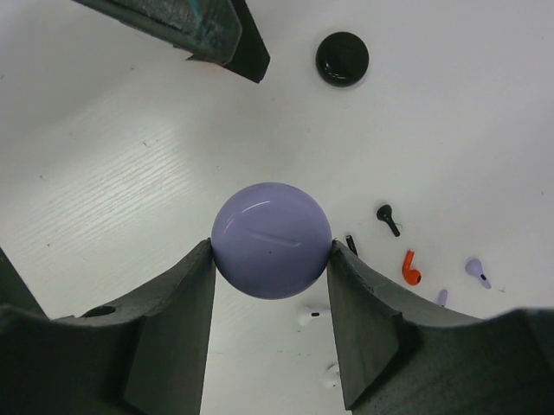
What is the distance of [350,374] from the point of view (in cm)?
10.8

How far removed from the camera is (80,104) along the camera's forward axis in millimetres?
292

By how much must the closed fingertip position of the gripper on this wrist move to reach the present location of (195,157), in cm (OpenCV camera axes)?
(-7.1, -6.2, 15.1)

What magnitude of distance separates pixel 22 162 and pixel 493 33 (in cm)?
45.9

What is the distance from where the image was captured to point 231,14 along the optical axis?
98mm

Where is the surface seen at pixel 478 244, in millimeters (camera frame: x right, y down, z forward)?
(197, 35, 329)

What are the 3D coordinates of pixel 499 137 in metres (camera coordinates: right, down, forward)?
(0.223, -0.071, 0.334)

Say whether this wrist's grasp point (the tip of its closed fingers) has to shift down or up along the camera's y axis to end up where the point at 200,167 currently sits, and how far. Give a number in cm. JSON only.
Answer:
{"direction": "up", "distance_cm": 5.4}

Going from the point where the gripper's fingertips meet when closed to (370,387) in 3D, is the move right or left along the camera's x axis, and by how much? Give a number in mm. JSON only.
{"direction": "right", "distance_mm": 26}

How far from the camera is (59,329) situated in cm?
4.2

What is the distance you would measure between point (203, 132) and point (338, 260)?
0.22m

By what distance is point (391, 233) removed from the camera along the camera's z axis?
319 mm

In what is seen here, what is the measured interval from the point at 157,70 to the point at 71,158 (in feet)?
0.35

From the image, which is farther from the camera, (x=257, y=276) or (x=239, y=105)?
(x=239, y=105)

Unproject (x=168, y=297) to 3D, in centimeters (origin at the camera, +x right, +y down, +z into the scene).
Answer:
(-2.7, 2.2, 8.4)

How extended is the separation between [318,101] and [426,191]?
0.14 meters

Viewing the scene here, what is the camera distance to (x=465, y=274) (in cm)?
32.6

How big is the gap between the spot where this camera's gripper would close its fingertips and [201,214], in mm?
165

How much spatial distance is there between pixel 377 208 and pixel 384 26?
6.98 inches

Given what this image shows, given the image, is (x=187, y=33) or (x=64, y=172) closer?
(x=187, y=33)

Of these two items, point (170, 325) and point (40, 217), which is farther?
point (40, 217)

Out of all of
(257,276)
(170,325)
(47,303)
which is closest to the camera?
(170,325)

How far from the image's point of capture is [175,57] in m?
0.30

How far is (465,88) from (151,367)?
0.37 meters

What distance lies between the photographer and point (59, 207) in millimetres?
287

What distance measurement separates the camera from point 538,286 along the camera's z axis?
1.097 ft

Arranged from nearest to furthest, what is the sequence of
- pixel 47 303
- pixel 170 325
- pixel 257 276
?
1. pixel 170 325
2. pixel 257 276
3. pixel 47 303
